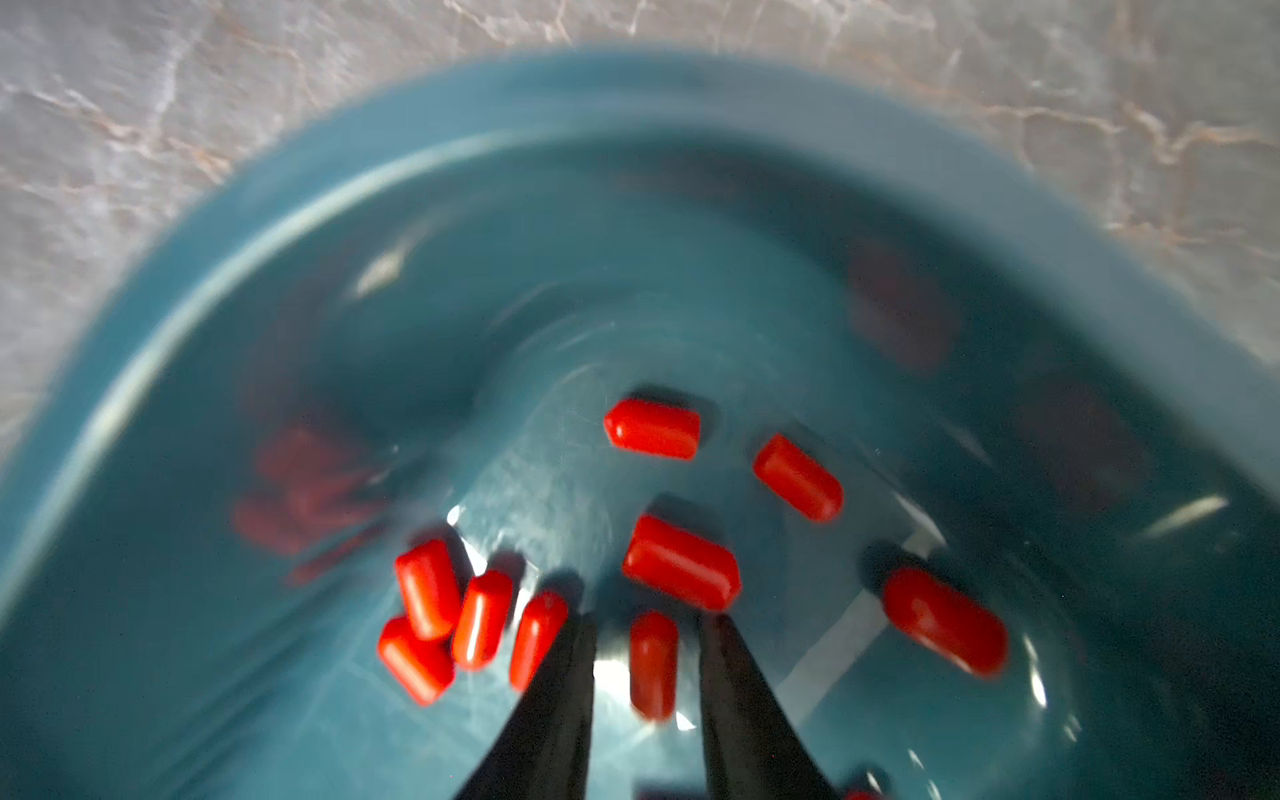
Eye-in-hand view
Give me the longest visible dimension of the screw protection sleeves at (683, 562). That's around 2.4 centimetres.
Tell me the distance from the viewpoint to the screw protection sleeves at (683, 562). 9.1 centimetres, roughly.
